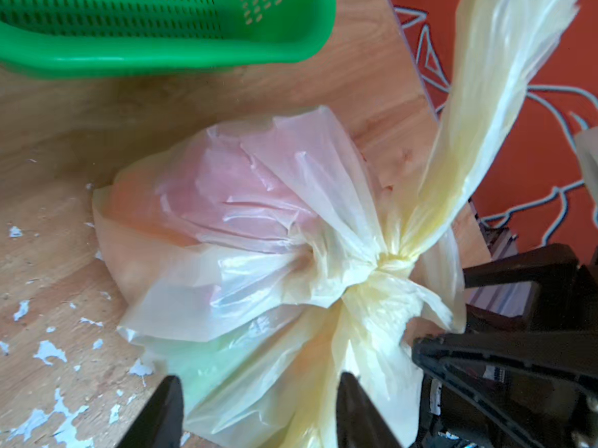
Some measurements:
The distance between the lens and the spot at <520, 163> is 22 in.
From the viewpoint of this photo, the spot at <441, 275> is 8 in away.
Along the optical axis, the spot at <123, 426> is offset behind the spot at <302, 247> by 2 in.
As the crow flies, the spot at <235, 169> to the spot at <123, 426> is 7 in.
